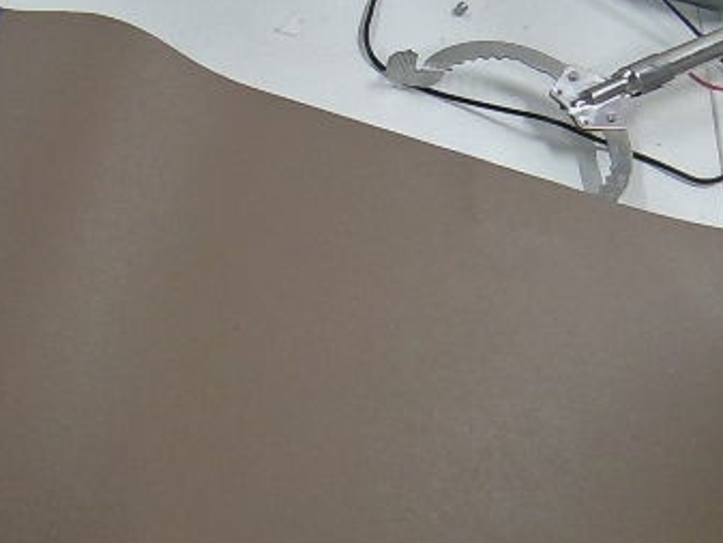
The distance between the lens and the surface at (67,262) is 325 mm.
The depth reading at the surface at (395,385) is 337 mm.
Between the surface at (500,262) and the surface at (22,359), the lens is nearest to the surface at (22,359).
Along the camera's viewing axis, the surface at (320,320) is 344 mm out.
